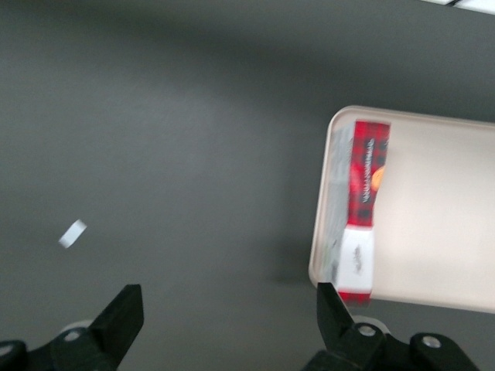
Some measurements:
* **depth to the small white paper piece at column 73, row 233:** 44.3 centimetres
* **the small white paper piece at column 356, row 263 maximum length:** 7.8 centimetres
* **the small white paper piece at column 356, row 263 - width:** 3.8 centimetres
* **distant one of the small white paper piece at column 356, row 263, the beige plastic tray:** The beige plastic tray
